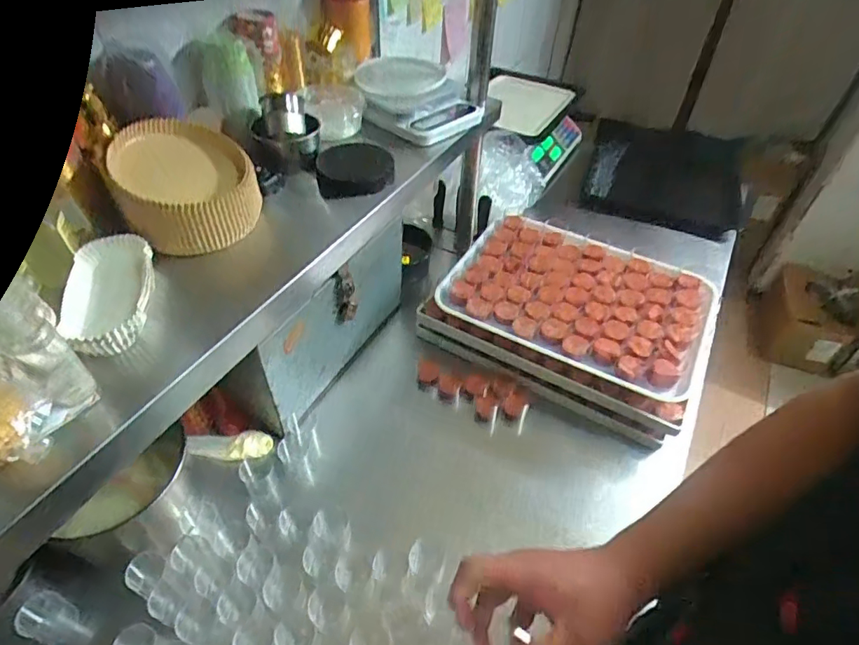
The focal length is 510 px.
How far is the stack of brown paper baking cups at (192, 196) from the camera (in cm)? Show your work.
Endpoints: (108, 187), (259, 187)
Real size ≈ 17.8 cm
Size in the image = 259 − 108 = 151 px
Depth = focal length × real size ÷ size in the image = 510 × 17.8 ÷ 151 = 60.1 cm
